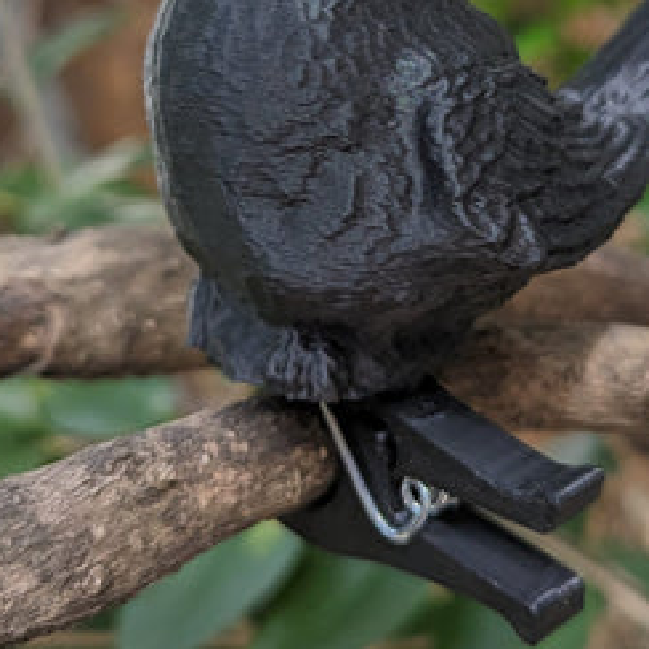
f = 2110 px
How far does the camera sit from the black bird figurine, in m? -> 0.286 meters
